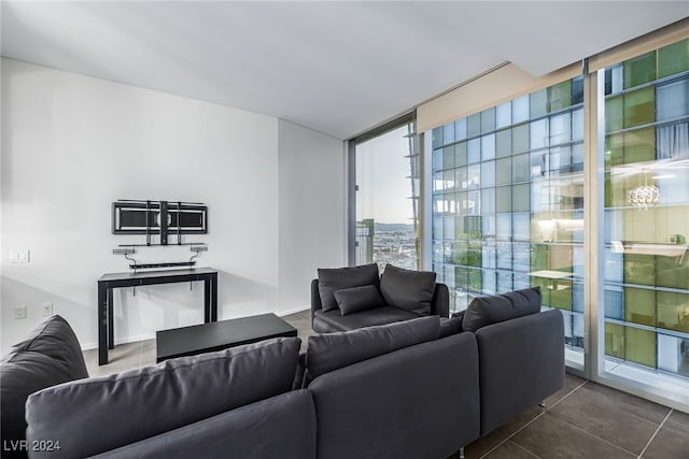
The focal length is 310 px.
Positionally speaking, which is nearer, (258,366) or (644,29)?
(258,366)

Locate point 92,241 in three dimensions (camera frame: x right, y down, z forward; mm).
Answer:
(-2543, 119, 3115)

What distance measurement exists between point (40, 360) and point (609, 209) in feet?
11.3

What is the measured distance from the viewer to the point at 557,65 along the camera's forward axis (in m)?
2.29

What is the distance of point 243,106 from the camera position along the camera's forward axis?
3805 mm

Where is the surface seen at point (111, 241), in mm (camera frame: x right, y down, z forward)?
(-2414, 123, 3203)

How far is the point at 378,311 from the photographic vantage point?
2850 millimetres

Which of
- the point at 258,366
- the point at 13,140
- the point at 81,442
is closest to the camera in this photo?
the point at 81,442

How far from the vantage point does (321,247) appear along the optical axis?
15.6ft

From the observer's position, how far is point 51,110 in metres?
2.94

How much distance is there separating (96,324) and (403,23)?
390 cm

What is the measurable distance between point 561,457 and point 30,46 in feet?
15.6

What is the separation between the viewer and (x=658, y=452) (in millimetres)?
1652

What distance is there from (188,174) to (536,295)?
3614 millimetres

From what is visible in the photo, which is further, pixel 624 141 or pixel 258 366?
pixel 624 141

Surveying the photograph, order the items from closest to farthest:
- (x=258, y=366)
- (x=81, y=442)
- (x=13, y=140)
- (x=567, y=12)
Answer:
(x=81, y=442), (x=258, y=366), (x=567, y=12), (x=13, y=140)

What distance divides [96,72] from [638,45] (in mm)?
4512

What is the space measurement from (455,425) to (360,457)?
549 mm

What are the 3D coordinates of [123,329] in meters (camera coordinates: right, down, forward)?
(-2.33, 1.05, 3.25)

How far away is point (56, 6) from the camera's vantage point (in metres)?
2.13

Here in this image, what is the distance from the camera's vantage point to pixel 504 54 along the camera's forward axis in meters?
2.20

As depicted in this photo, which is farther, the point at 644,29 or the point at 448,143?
the point at 448,143

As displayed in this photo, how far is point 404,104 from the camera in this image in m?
3.63
